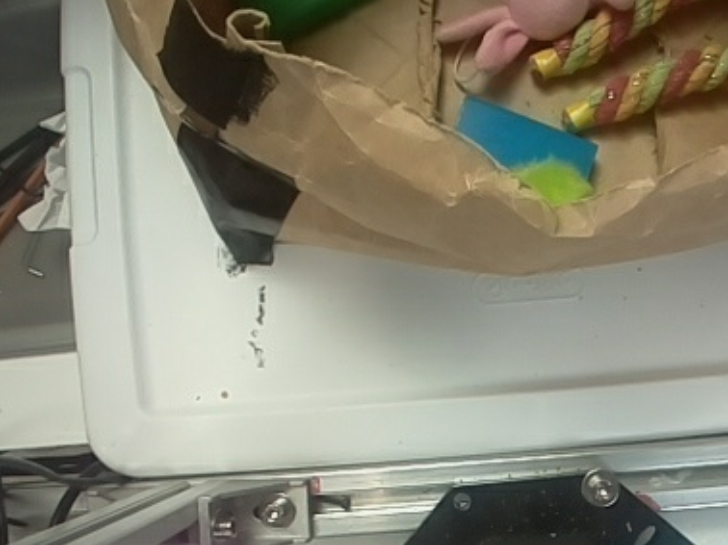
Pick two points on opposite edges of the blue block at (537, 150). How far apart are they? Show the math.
True size ≈ 6.1 cm
Opposite edges: (459, 120), (590, 170)
Apparent size = √((590 - 459)² + (170 - 120)²) = 140 px
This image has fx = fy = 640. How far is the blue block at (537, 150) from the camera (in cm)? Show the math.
Depth = focal length × true size / apparent size = 640 × 6.1 / 140 = 27.9 cm
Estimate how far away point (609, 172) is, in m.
0.285
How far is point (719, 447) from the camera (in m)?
0.282
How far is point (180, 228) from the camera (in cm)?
29.4
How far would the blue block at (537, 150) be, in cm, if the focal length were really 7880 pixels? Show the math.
Depth = focal length × true size / apparent size = 7880 × 6.1 / 140 = 343.3 cm
